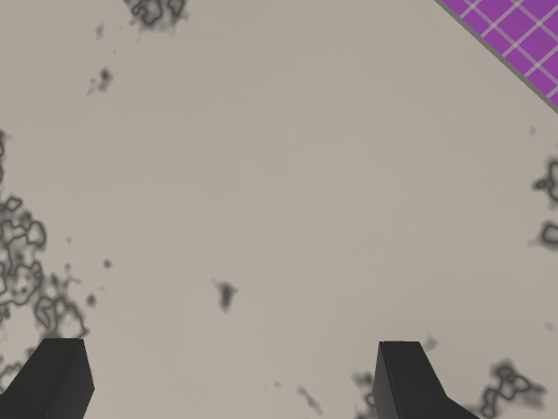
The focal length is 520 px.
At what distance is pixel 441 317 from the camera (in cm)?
13.0

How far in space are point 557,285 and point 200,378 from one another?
9.6 cm

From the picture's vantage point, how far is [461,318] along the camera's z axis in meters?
0.13

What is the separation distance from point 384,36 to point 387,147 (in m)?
0.03

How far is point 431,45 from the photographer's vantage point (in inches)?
5.31

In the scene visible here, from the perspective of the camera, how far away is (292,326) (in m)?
0.14

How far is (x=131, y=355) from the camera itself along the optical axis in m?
0.15

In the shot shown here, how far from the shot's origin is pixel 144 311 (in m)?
0.15

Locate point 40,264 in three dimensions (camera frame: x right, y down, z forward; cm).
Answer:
(-7.5, 1.7, 16.2)

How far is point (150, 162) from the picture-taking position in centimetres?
15.4

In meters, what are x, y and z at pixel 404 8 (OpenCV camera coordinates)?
(0.033, -0.054, 0.137)

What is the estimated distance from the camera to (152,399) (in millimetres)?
149

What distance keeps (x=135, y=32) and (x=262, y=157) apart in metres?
0.06

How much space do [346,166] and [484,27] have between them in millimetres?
906

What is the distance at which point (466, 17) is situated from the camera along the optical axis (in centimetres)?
92.4

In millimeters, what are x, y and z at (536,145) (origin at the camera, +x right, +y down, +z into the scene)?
(63, -16, 127)

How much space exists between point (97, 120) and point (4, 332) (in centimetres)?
7.4
